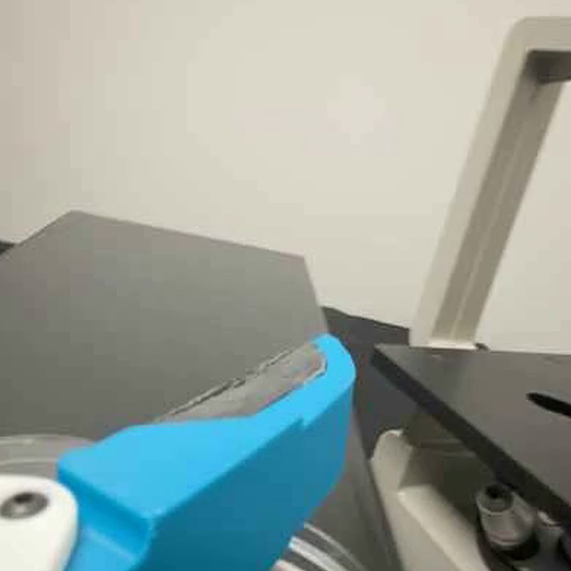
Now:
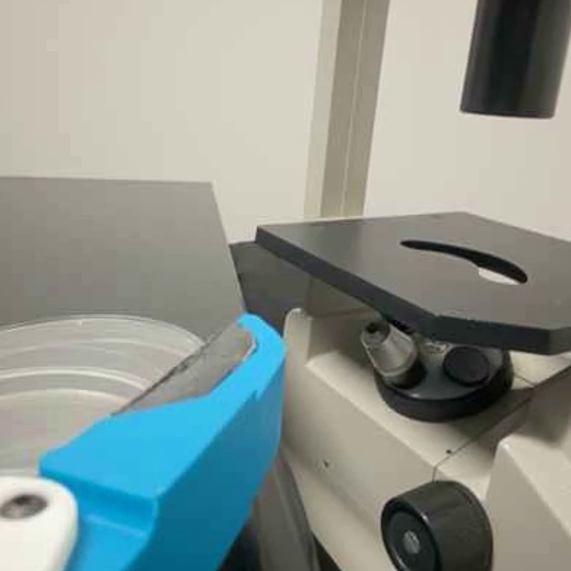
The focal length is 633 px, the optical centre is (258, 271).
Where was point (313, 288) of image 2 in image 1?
[418, 418]
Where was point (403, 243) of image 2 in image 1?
[531, 396]
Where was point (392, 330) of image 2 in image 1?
[514, 499]
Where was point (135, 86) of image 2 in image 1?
[235, 139]
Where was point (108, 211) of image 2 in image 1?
[212, 283]
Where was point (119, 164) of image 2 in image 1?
[204, 209]
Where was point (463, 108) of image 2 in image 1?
out of view
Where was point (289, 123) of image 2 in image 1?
[379, 199]
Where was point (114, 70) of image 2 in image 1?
[219, 121]
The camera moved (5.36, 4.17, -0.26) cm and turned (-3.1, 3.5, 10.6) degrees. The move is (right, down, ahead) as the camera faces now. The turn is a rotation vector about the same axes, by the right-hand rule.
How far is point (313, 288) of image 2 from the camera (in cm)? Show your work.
Match in image 1: (418, 418)
Lens distortion: small
With the camera's turn undone = (418, 418) rotated by (3.1, -3.5, -10.6) degrees = (397, 353)
Shift in x = 397 - 313 = 84 px
Pixels from centre = 397 - 258 = 139 px
Depth = (focal length * move right - pixels from centre * move ahead) / shift = (633 * 5.36 - 139 * (-0.26)) / 84 = (3392.88 - (-36.14)) / 84 = 3429.02 / 84 = 40.8 cm
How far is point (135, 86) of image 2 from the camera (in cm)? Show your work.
Match in image 1: (235, 139)
Lens distortion: small
With the camera's turn undone = (235, 139) rotated by (3.1, -3.5, -10.6) degrees = (168, 112)
Shift in x = 168 - 135 = 33 px
Pixels from centre = 168 - 258 = -90 px
Depth = (focal length * move right - pixels from centre * move ahead) / shift = (633 * 5.36 - (-90) * (-0.26)) / 33 = (3392.88 - 23.4) / 33 = 3369.48 / 33 = 102.1 cm
